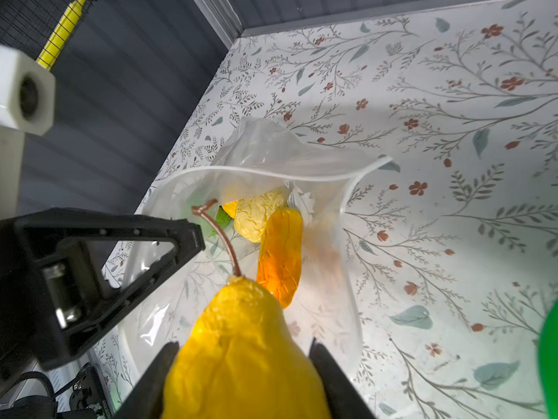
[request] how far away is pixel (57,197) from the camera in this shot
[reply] 48.4 centimeters.
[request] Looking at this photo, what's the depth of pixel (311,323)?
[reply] 29.8 centimeters.
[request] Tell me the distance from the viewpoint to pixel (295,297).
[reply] 31.7 centimeters.
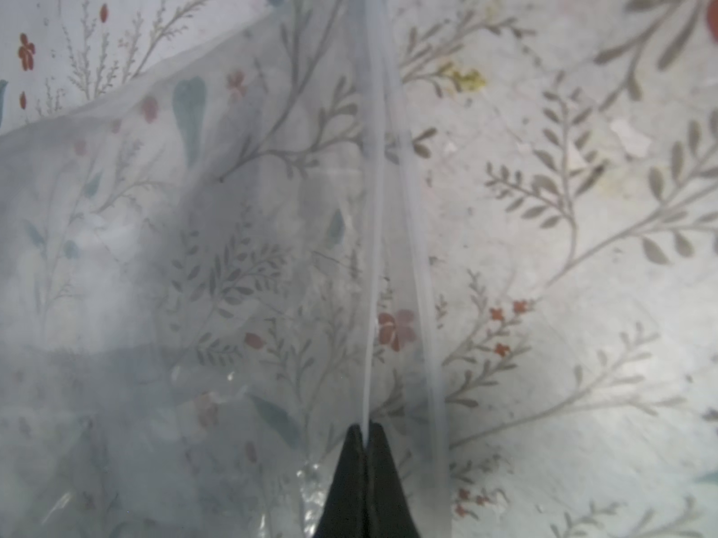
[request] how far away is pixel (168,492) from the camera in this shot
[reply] 16.5 centimeters.
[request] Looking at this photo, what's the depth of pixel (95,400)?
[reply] 18.2 centimeters.
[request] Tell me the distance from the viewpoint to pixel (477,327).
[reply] 9.0 centimeters.
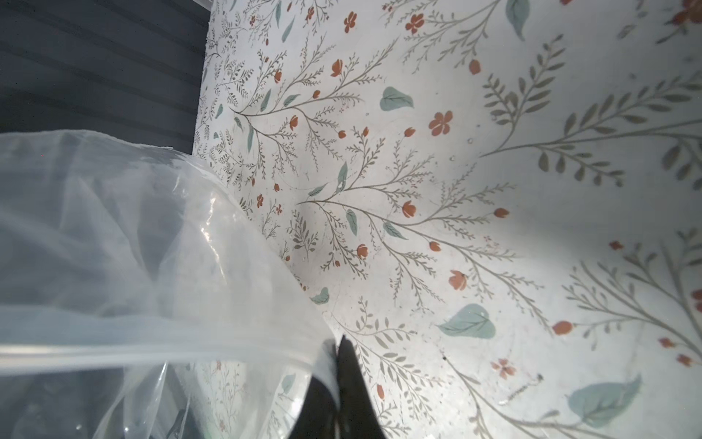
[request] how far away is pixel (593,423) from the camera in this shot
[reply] 11.7 centimeters.
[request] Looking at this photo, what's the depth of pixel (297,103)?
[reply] 28.3 centimeters.
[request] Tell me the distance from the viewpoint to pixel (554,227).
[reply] 13.0 centimeters.
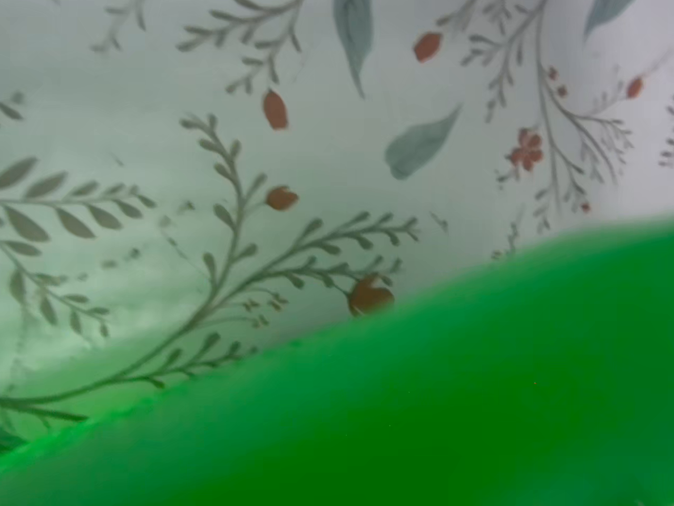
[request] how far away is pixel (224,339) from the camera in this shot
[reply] 10.8 centimeters.
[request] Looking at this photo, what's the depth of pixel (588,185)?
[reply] 13.2 centimeters.
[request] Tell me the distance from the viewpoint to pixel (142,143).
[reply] 9.5 centimeters.
